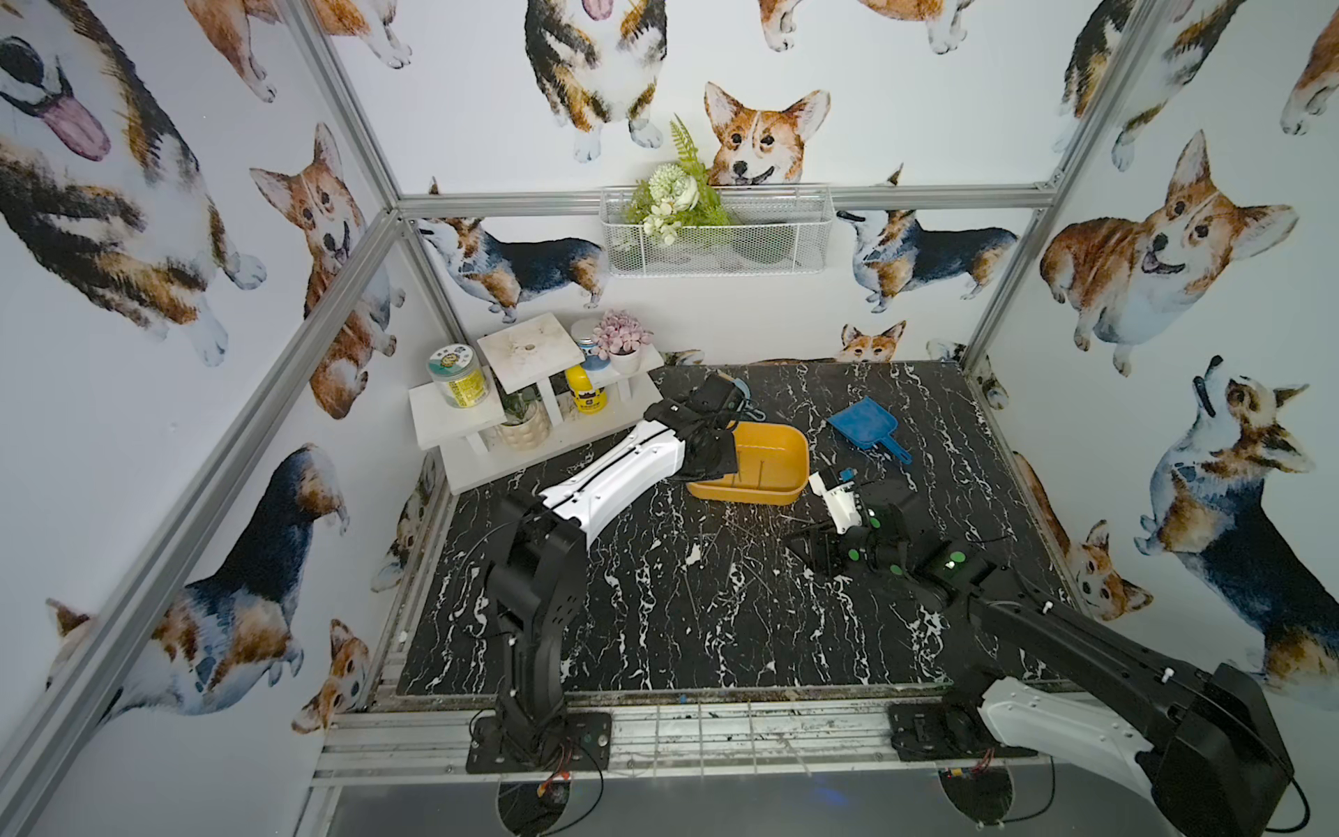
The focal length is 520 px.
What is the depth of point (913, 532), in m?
0.610
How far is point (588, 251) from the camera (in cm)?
103.9
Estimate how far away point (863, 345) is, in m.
1.255
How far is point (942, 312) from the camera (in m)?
1.174
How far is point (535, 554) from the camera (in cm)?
54.3
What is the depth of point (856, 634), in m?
0.851
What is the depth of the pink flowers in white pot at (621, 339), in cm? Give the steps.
Edges: (606, 360), (636, 318)
True span ~ 9.4 cm
Span in the image = sqrt((636 - 606)**2 + (360 - 318)**2) = 52 px
Depth = focal length * true span / span in the image = 520 * 9.4 / 52 = 94.0 cm
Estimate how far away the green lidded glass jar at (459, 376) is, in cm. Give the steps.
Edges: (443, 344), (475, 407)
True span ~ 12.3 cm
Span in the image = sqrt((475 - 443)**2 + (407 - 344)**2) = 71 px
Depth = focal length * true span / span in the image = 520 * 12.3 / 71 = 90.1 cm
